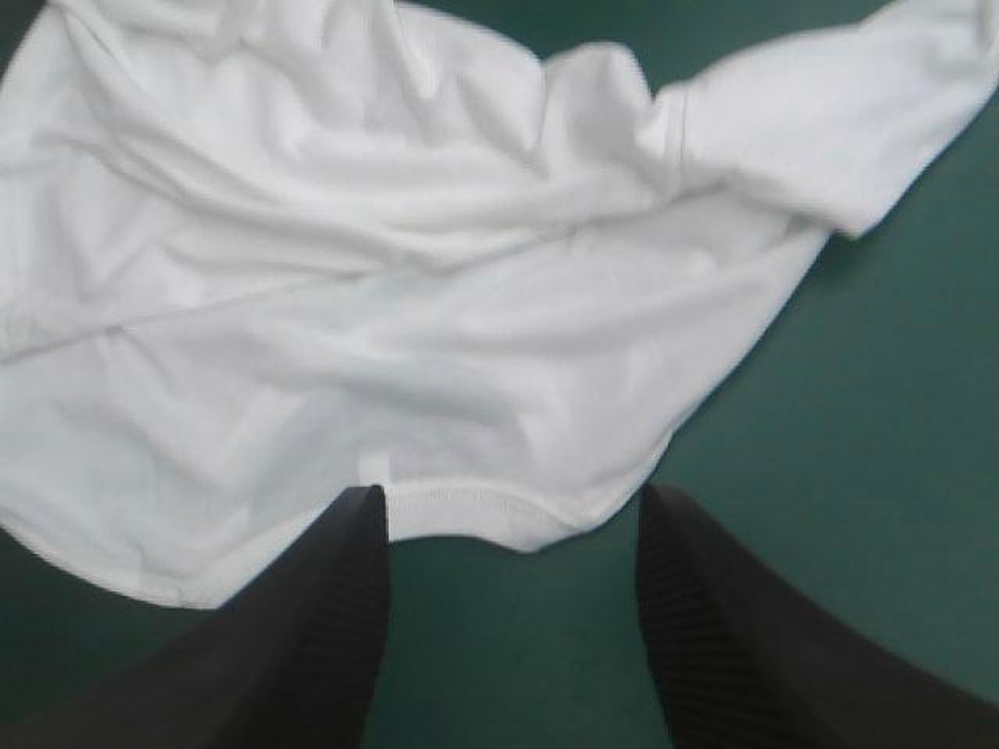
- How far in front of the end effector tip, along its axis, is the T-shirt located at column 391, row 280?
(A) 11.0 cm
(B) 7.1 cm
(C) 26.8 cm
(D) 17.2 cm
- (C) 26.8 cm
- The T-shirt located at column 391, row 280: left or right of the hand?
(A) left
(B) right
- (A) left
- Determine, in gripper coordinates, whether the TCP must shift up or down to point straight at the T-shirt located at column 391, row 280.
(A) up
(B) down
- (B) down
